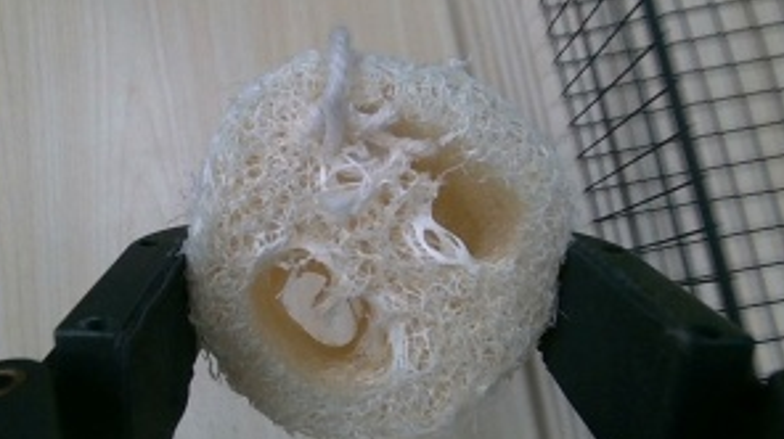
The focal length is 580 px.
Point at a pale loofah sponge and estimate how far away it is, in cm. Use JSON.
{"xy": [382, 204], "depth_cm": 7.1}
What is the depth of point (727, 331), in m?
0.064
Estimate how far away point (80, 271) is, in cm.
24.0
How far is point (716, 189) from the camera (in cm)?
21.9
